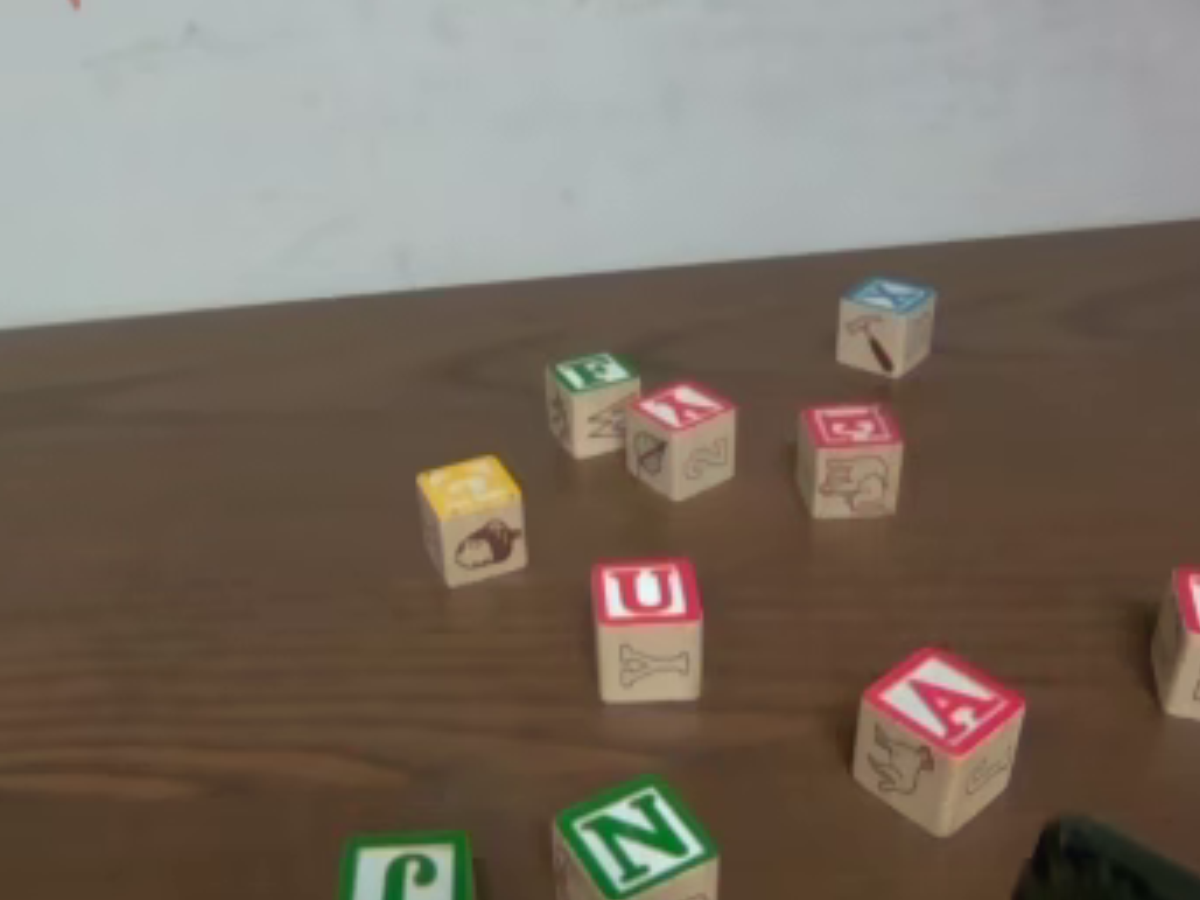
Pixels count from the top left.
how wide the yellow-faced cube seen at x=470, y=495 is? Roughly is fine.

34 mm.

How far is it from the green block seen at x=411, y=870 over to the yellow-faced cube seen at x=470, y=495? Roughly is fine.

154 mm.

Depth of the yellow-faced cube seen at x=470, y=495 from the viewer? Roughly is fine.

389 mm.

